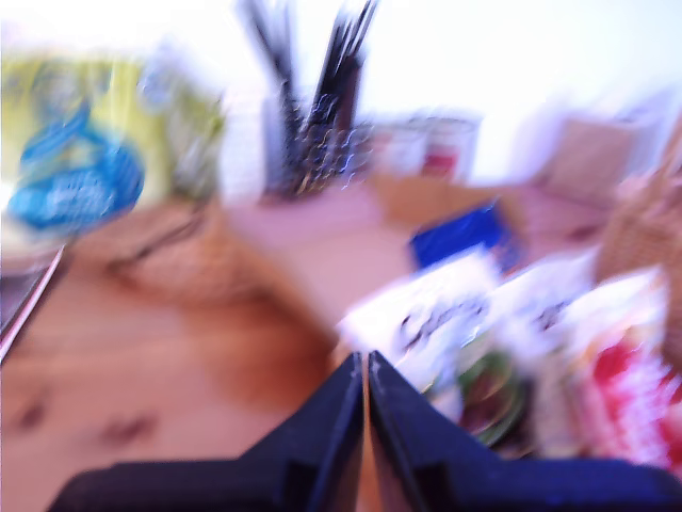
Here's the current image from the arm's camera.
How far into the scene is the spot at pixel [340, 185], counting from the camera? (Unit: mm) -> 614 mm.
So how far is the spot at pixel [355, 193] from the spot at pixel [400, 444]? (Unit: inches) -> 20.8 in.
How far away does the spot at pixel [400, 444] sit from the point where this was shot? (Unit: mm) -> 85 mm.
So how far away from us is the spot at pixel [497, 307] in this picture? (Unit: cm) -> 33.9 cm.
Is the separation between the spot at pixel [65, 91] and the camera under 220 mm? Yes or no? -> No.
